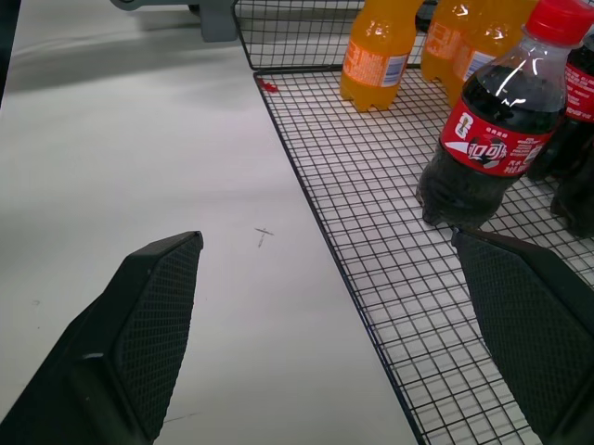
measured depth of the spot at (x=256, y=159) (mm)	323
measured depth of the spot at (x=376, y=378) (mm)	210
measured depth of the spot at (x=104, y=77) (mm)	380
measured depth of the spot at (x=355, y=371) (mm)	211
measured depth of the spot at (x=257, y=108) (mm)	376
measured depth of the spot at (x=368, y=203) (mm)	305
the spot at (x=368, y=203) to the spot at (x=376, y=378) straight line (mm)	143
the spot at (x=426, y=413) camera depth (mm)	201
